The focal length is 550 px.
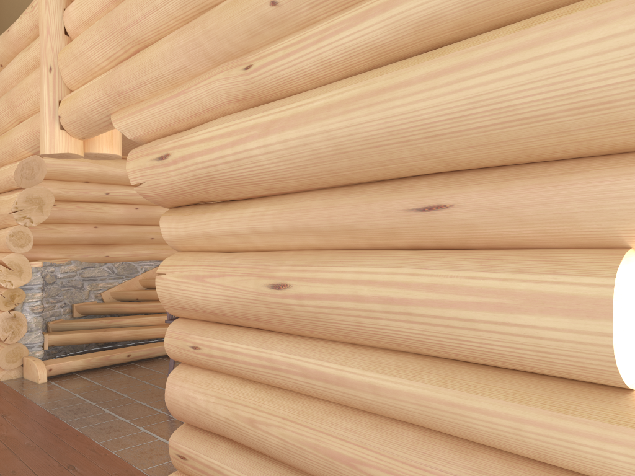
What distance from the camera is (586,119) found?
5.70 ft

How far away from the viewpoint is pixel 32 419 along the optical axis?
537cm

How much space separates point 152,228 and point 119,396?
4116 mm

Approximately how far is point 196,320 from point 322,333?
1292mm

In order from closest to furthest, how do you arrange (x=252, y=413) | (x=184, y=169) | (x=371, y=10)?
(x=371, y=10), (x=252, y=413), (x=184, y=169)

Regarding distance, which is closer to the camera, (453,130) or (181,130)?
(453,130)

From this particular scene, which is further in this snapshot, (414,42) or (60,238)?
(60,238)

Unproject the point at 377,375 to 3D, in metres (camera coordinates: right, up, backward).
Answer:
(0.26, -0.59, -2.37)

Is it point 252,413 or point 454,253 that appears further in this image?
point 252,413

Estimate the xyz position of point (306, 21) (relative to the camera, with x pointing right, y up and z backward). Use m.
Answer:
(-0.06, 1.10, -2.80)

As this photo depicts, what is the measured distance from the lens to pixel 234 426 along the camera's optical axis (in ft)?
10.1

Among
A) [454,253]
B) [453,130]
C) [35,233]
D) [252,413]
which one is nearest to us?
[453,130]

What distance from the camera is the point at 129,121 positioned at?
421 cm

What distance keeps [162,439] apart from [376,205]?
133 inches

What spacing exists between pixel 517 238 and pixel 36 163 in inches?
238

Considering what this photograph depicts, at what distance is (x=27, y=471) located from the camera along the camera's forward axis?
4114mm

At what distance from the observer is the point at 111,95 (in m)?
4.42

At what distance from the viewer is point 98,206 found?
9095mm

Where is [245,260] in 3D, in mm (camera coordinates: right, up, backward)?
(-407, -125, -3121)

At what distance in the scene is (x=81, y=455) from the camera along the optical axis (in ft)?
14.5

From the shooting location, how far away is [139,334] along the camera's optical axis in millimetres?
8297

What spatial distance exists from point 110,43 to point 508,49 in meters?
3.62

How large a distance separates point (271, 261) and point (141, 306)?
661 centimetres
